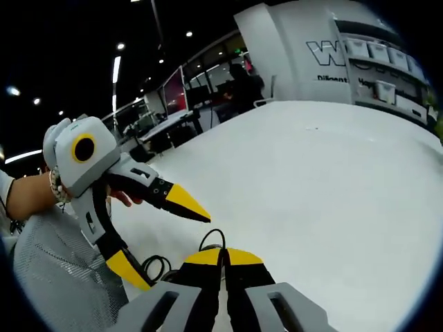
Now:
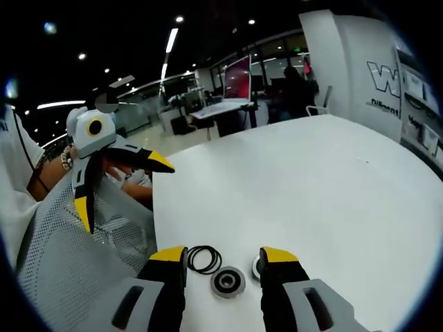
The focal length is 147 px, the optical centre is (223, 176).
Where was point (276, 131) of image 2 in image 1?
[220, 131]
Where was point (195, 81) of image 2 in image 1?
[146, 107]
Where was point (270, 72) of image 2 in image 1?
[215, 80]
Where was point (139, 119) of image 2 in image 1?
hidden
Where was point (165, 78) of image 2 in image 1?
[117, 110]
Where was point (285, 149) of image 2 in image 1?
[228, 143]
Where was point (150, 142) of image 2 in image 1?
hidden
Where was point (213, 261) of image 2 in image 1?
[163, 267]
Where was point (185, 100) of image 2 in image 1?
[139, 128]
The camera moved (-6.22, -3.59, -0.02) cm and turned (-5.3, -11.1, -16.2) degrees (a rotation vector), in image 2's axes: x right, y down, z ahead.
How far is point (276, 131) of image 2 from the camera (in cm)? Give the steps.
Same point in image 1: (220, 131)
Lens distortion: too large to triangulate
Depth by eye ≈ 57.6 cm
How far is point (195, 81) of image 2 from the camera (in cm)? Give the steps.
Same point in image 1: (146, 107)
Lens distortion: too large to triangulate
Depth by eye ≈ 402.1 cm
